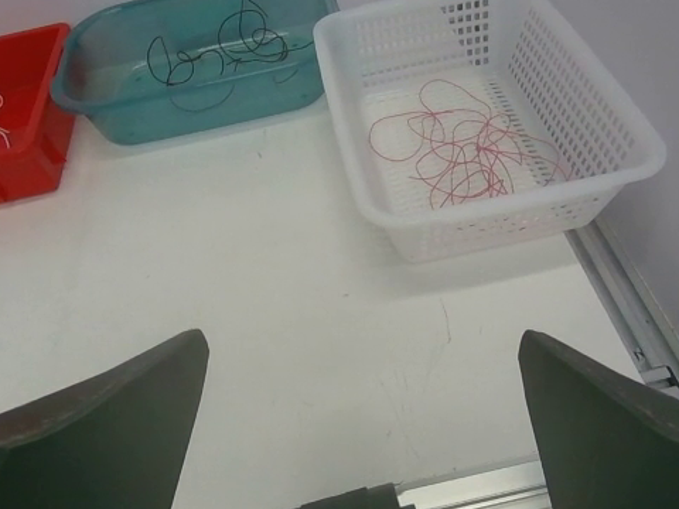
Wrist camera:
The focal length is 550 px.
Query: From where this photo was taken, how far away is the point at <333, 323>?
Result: ~20.5 inches.
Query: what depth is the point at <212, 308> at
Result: ~21.7 inches.
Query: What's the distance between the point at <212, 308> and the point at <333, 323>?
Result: ~4.9 inches.
